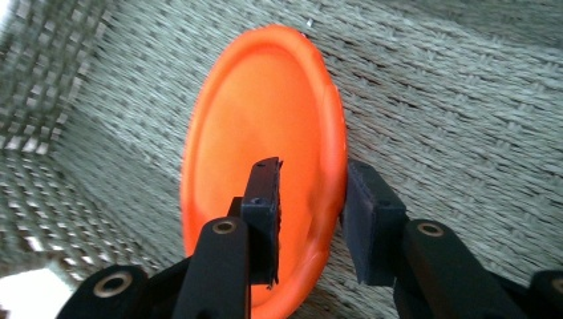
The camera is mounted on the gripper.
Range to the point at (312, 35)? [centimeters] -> 18.6
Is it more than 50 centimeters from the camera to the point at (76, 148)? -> No
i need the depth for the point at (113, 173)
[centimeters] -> 24.5
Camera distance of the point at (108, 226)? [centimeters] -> 22.6
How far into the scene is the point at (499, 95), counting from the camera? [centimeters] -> 14.6
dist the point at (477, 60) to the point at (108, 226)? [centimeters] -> 27.2
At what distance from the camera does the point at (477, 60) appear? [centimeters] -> 15.1
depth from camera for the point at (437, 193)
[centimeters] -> 15.3
